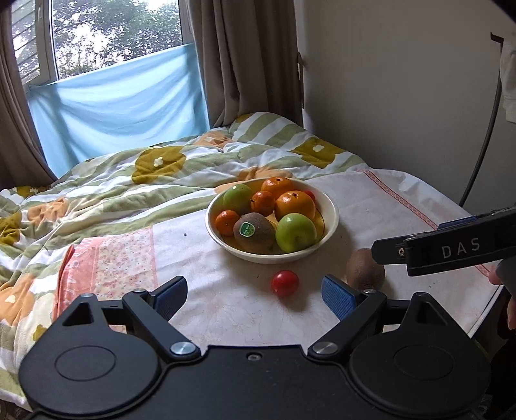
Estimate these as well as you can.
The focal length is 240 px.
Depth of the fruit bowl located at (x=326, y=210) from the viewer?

Looks like 37.2 cm.

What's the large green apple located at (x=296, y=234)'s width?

About 5.4 cm across.

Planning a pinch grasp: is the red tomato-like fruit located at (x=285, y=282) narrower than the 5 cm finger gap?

yes

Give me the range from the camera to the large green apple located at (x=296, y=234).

It's about 29.7 cm away.

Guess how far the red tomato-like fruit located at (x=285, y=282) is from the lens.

Maybe 27.1 cm.

